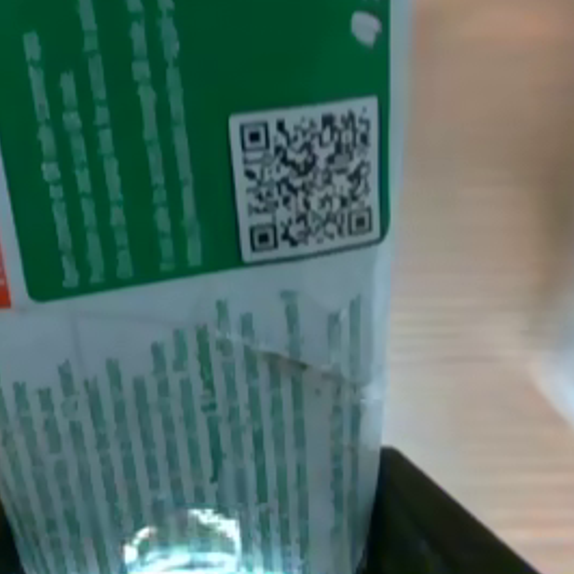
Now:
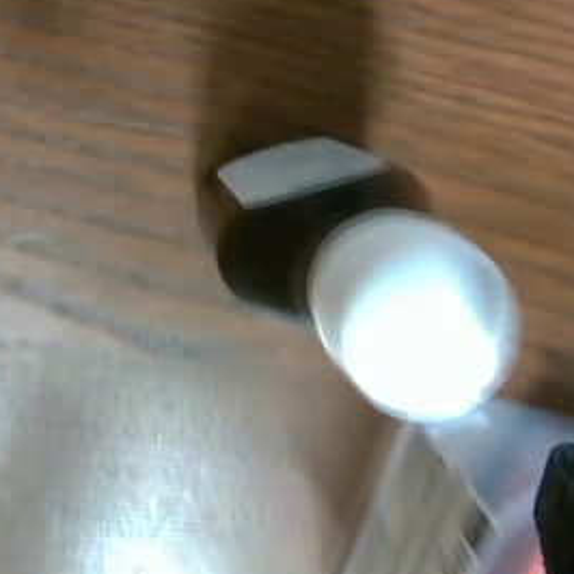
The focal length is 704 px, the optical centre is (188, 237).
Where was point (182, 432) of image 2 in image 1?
hidden
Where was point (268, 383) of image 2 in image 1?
[458, 54]
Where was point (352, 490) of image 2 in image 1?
[571, 188]
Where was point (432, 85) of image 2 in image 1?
out of view
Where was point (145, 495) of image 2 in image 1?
hidden
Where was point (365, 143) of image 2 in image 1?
out of view
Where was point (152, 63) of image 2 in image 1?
out of view
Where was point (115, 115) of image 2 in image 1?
out of view
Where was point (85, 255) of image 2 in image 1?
out of view
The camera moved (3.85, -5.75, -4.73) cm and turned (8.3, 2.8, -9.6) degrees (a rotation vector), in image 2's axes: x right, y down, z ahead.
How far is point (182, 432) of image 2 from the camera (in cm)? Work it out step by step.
Same point in image 1: hidden, so can't triangulate
Estimated depth ≈ 23.6 cm
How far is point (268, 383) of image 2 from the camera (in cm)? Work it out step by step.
Same point in image 1: (458, 54)
Lens distortion: small
Corrected for the turn = (458, 54) rotated by (-8.3, -2.8, 9.6) degrees = (431, 204)
Disparity in y = 204 - 383 = -179 px
Pixels from centre = 204 - 237 = -33 px
Depth = (focal length * move down - pixels from centre * move ahead) / disparity = (704 * (-5.75) - (-33) * (-4.73)) / (-179) = (-4048 - 156.09) / (-179) = -4204.09 / (-179) = 23.5 cm
